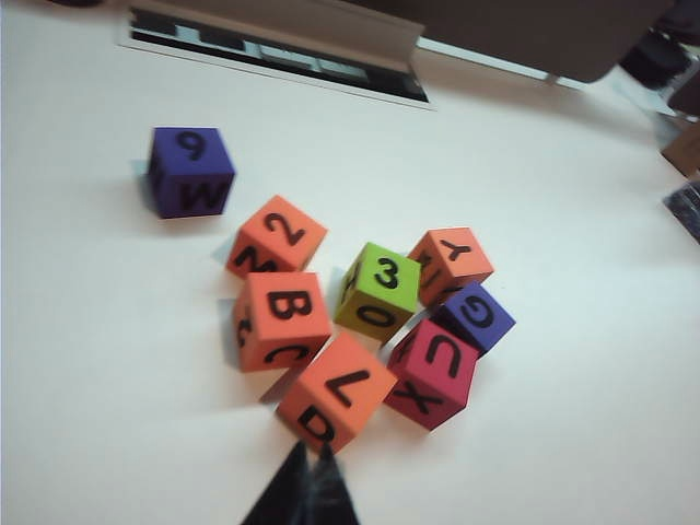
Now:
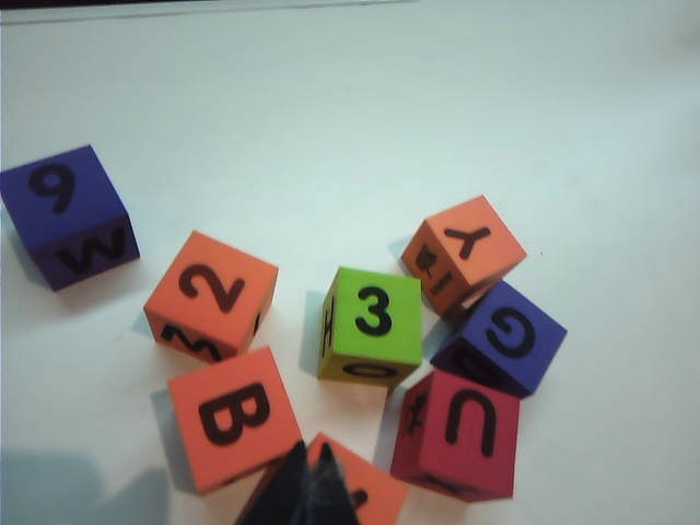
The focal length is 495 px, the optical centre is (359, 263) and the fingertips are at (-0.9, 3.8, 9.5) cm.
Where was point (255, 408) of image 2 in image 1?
[302, 305]
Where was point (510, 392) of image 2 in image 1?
[472, 346]
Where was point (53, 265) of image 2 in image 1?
[171, 196]
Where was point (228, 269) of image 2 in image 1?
[296, 222]
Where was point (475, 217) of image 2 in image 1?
[462, 239]
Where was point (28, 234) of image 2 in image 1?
[170, 167]
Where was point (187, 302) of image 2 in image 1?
[267, 232]
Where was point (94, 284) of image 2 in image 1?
[188, 222]
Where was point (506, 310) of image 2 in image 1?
[476, 298]
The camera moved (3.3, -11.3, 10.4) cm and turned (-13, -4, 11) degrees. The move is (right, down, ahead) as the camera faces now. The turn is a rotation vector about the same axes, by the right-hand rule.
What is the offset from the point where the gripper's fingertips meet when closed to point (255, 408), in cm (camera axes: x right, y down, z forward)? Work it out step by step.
In image 1: (302, 305)
Lens distortion: small
Corrected for the turn = (302, 305) rotated by (13, 4, -11) degrees = (335, 200)
Parallax in y = 200 - 408 = -208 px
Pixels from centre = 200 - 263 = -63 px
Depth = (focal length · move down - pixels from centre · move ahead) / parallax = (495 · (-11.3) - (-63) · 10.4) / (-208) = (-5593.5 - (-655.2)) / (-208) = -4938.3 / (-208) = 23.7 cm
Right of the camera = (x - centre x) · depth / focal length = (255 - 359) · 23.7 / 495 = -5.0 cm
Down from the camera = (y - centre y) · depth / focal length = (408 - 263) · 23.7 / 495 = 6.9 cm
Offset = (right, down, depth) - fingertips = (-5.0, 6.9, 23.7) - (-0.9, 3.8, 9.5) = (-4.1, 3.1, 14.2) cm
Between the fingers? no
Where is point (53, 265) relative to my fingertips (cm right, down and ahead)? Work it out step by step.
In image 1: (171, 196)
Lens distortion: small
Corrected for the turn = (171, 196) rotated by (13, 4, -11) degrees = (181, 116)
Parallax in y = 116 - 265 = -149 px
Pixels from centre = 116 - 263 = -147 px
Depth = (focal length · move down - pixels from centre · move ahead) / parallax = (495 · (-11.3) - (-147) · 10.4) / (-149) = (-5593.5 - (-1528.8)) / (-149) = -4064.7 / (-149) = 27.3 cm
Right of the camera = (x - centre x) · depth / focal length = (53 - 359) · 27.3 / 495 = -16.9 cm
Down from the camera = (y - centre y) · depth / focal length = (265 - 263) · 27.3 / 495 = 0.1 cm
Offset = (right, down, depth) - fingertips = (-16.9, 0.1, 27.3) - (-0.9, 3.8, 9.5) = (-16.0, -3.7, 17.8) cm
Between the fingers? no
